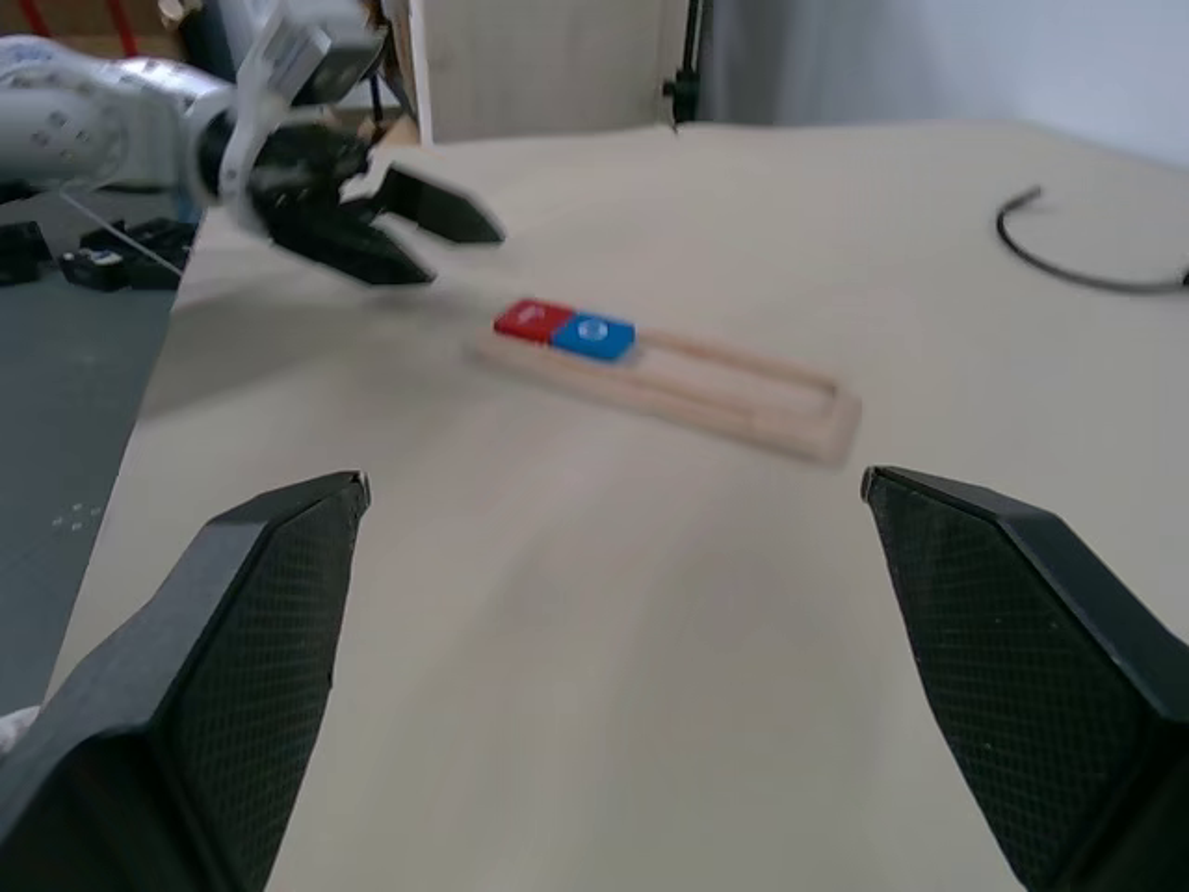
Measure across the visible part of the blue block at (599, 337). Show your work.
Real size: about 3.5 cm
Opposite edges: (561, 328), (631, 345)
Apparent size = sqrt((631 - 561)^2 + (345 - 328)^2) = 72 px
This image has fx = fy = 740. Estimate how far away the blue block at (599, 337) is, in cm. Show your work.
Depth = focal length * real size / apparent size = 740 * 3.5 / 72 = 36.0 cm
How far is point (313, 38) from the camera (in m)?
0.30
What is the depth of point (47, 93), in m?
0.33
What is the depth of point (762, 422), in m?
0.30
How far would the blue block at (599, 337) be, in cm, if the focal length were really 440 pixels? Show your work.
Depth = focal length * real size / apparent size = 440 * 3.5 / 72 = 21.4 cm
